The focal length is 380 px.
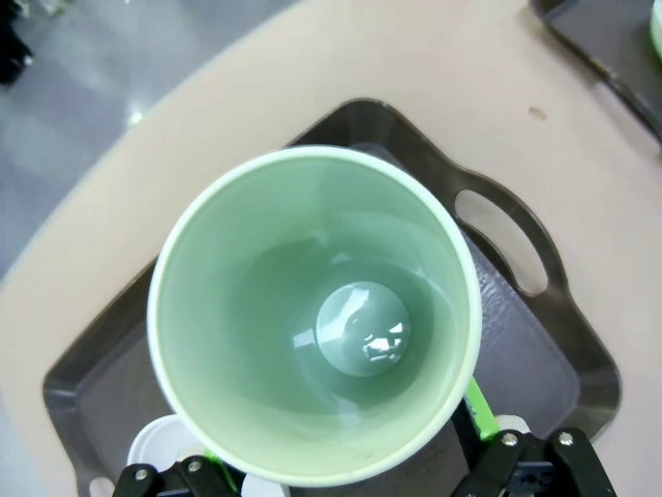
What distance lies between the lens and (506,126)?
10.48 inches

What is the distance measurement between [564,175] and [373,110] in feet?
0.53

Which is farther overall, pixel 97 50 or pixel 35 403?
pixel 97 50

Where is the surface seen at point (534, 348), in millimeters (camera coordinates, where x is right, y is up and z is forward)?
(146, -64, 227)

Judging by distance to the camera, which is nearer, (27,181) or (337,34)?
(337,34)

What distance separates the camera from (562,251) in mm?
244

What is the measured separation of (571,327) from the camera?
22.5 cm

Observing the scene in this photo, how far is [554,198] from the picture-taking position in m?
0.25

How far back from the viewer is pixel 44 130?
4.683 feet

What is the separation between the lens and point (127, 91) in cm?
138.4

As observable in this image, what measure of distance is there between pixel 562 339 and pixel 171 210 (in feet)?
1.01

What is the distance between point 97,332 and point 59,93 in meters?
1.92

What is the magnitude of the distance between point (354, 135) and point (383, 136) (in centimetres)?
2.2

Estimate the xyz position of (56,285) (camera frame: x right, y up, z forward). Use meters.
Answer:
(-0.238, -0.026, 0.274)

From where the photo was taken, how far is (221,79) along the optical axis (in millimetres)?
296

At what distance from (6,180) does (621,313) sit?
2245mm

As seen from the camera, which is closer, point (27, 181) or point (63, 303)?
point (63, 303)

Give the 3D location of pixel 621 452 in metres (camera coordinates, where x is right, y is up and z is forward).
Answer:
(0.245, -0.162, 0.207)

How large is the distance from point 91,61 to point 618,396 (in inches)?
85.45

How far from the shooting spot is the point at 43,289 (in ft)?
0.90

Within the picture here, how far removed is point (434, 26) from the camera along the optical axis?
0.29m
